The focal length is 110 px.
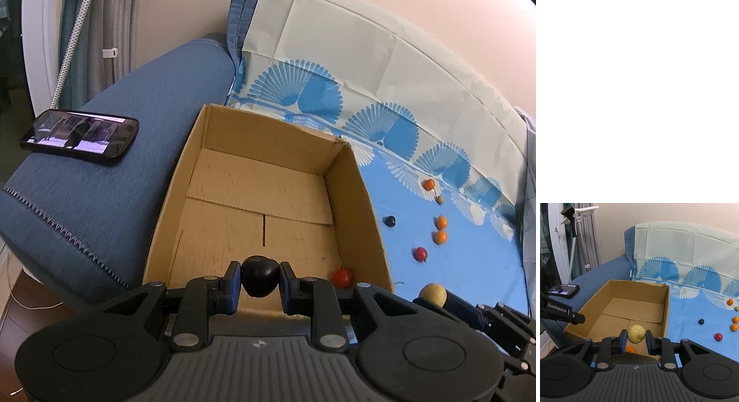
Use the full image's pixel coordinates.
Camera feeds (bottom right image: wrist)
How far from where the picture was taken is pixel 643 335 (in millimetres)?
126

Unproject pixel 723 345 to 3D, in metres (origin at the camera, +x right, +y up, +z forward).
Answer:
(0.335, -0.167, 0.341)

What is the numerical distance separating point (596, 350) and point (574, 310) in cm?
33.7

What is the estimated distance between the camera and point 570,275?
736mm

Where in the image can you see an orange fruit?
(631,350)

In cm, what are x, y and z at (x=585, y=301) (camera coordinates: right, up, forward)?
(-20.7, 0.5, 40.9)

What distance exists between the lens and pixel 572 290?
379mm

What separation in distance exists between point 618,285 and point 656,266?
1.027 ft

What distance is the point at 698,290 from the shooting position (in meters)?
0.654

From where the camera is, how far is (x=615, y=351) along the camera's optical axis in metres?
0.092

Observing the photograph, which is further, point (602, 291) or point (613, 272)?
point (613, 272)

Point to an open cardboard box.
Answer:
(666, 310)

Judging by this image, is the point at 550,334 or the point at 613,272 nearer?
the point at 550,334

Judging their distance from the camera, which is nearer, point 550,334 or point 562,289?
point 550,334

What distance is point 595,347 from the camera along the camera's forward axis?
87mm

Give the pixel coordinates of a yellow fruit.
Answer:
(636, 334)

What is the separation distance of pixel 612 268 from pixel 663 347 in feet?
2.006

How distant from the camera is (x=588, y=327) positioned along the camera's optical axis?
1.271 feet

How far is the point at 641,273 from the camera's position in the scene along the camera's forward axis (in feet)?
2.484

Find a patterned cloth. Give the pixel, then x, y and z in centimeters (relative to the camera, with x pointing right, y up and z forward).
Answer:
[691,322], at (22.8, -8.7, 46.1)

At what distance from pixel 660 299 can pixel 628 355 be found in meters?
0.332
